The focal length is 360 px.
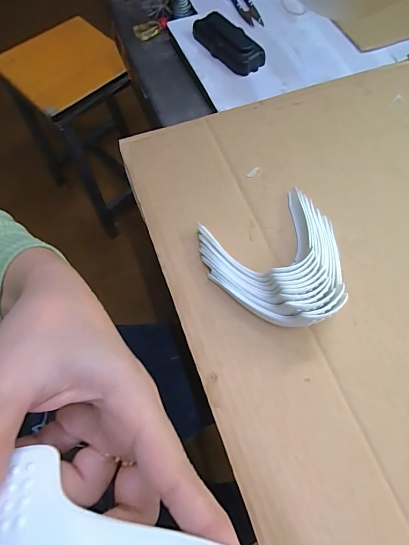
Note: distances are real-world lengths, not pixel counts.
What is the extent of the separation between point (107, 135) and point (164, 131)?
3.608 ft

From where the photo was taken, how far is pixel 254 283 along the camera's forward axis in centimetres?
28.5

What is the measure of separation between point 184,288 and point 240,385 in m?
0.09

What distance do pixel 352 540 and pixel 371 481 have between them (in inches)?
1.46

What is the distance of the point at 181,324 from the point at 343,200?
0.20 metres

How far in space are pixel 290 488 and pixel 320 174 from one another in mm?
271

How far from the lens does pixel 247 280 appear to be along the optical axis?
0.949 ft

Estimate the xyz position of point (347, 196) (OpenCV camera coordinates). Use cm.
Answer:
(14.3, -7.6, 33.9)

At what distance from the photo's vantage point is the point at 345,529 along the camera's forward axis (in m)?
0.24

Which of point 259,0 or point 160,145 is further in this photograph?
point 259,0

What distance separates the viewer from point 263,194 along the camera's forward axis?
344mm

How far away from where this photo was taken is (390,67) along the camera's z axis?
1.326 feet

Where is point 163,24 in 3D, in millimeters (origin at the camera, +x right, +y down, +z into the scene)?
(-60, -373, 512)

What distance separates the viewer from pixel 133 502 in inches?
6.61

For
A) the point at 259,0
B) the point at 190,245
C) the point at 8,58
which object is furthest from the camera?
the point at 8,58

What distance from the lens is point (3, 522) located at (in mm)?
152

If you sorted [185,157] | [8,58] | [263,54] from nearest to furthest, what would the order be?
1. [185,157]
2. [263,54]
3. [8,58]

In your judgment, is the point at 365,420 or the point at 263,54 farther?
the point at 263,54

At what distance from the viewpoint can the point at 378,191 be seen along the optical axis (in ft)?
1.11

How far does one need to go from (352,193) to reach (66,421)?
11.91 inches

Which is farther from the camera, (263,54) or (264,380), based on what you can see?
(263,54)

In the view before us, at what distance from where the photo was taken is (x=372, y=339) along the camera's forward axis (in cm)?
28.9

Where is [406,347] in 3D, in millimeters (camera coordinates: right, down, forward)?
(165, 60, 283)
